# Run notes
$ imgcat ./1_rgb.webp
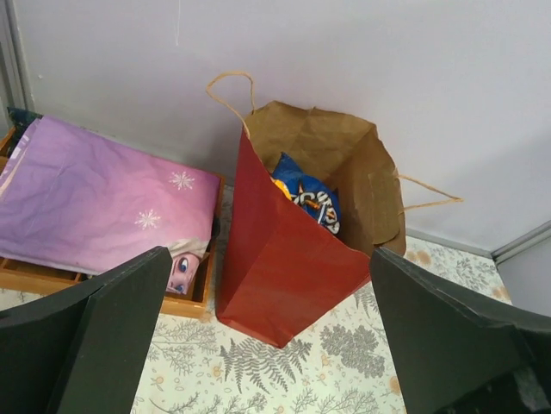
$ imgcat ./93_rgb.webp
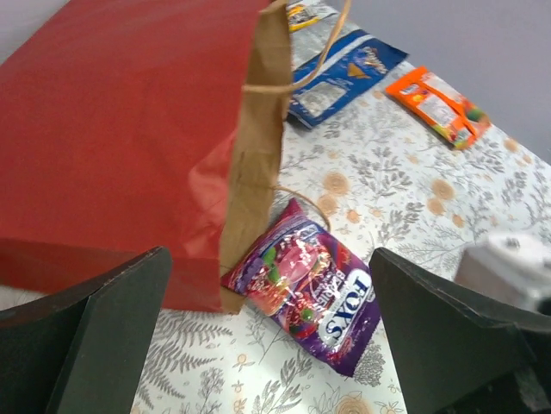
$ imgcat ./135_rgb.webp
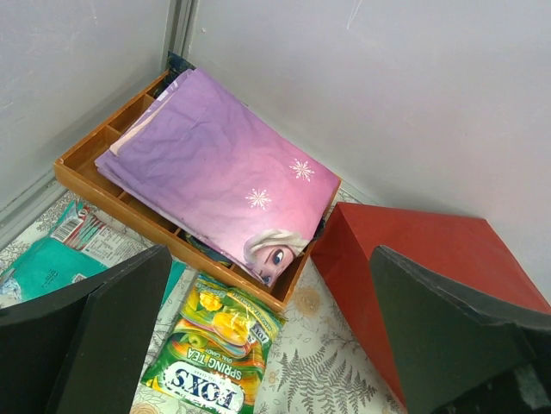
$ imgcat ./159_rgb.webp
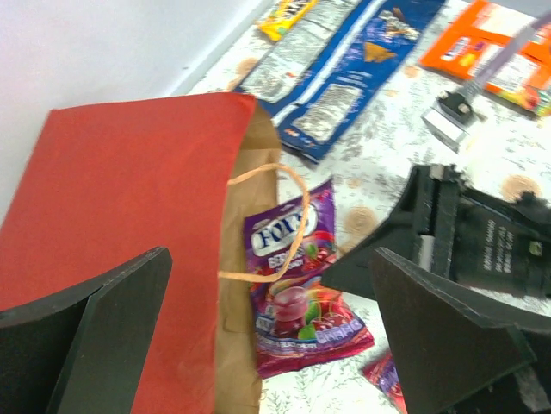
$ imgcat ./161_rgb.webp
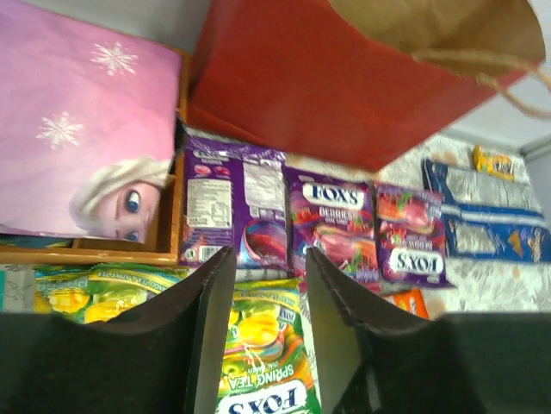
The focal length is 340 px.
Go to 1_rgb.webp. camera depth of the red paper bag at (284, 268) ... 41 cm
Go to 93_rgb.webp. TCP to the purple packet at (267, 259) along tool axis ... 11 cm
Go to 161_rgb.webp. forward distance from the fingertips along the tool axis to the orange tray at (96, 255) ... 8 cm
